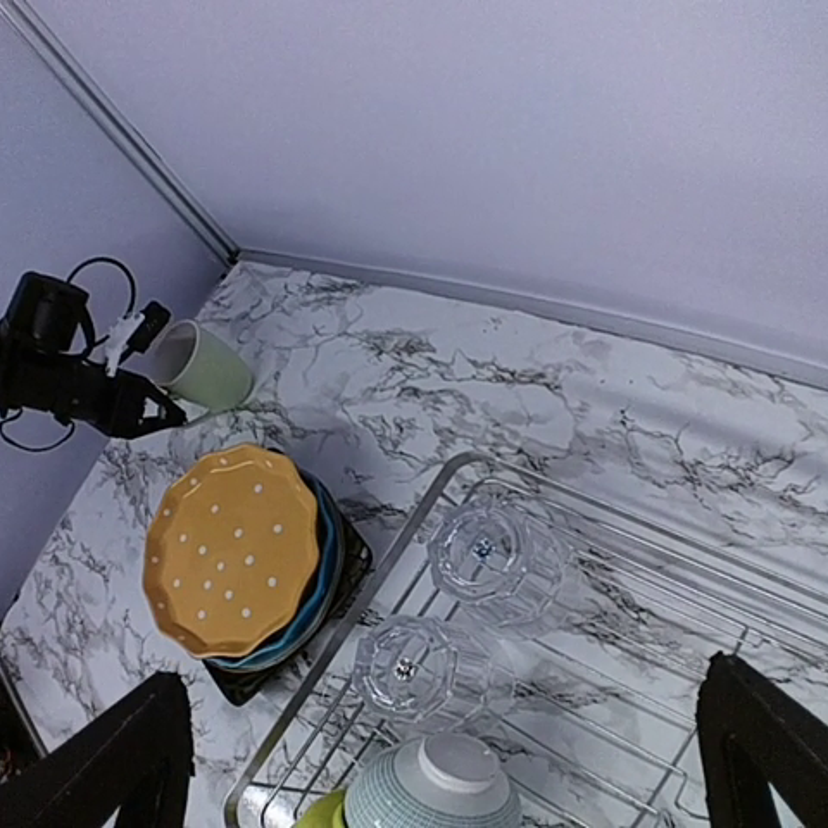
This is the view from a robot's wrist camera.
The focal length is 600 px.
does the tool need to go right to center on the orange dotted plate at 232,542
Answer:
no
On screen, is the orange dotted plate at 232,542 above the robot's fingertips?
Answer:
yes
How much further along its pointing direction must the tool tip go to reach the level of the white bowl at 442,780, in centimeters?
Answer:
approx. 10.3 cm
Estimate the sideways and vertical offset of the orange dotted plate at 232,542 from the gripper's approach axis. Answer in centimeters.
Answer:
left: 18.2 cm; down: 24.0 cm
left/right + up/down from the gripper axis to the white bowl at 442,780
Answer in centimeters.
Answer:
right: 0.2 cm; down: 22.2 cm
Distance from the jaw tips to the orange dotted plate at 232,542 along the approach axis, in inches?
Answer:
approx. 13.1 in
